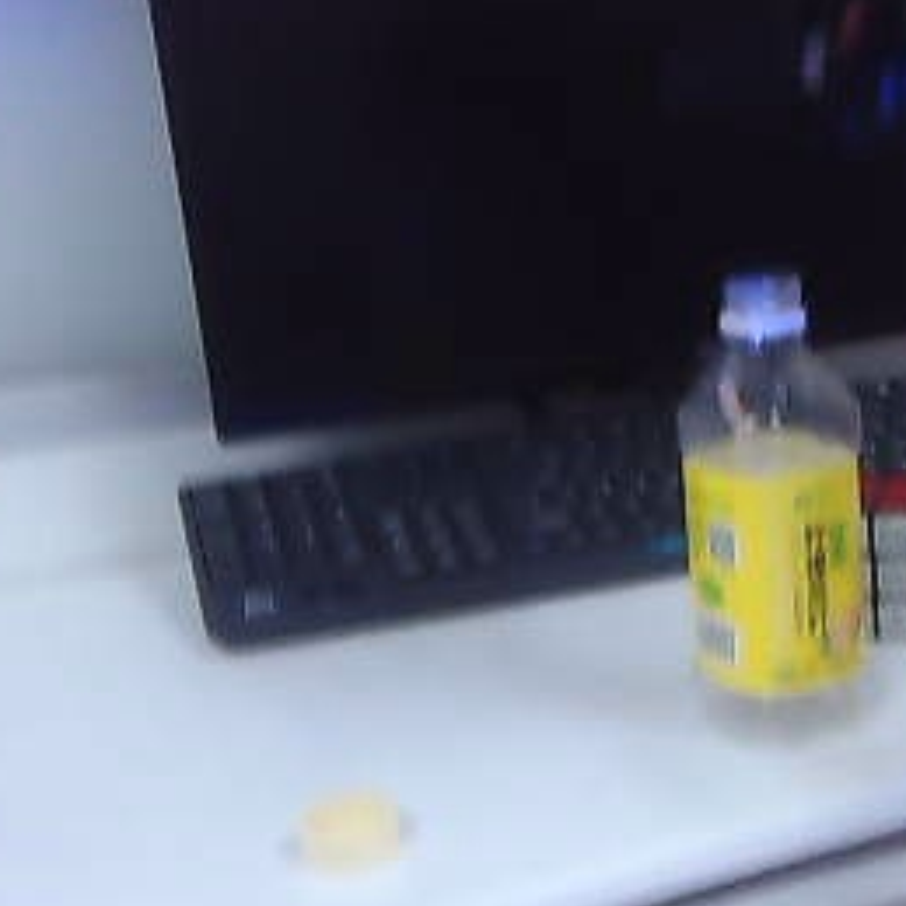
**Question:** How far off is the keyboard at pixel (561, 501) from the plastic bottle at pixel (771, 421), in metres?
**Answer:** 0.274 metres.

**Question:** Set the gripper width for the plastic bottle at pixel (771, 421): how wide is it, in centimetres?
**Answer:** 6.3 centimetres.

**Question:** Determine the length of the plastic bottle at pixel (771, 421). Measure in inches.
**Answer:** 6.2 inches.

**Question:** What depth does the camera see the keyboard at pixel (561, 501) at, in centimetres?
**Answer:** 82.8 centimetres.

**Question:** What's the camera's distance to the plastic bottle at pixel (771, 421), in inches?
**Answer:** 22.4 inches.

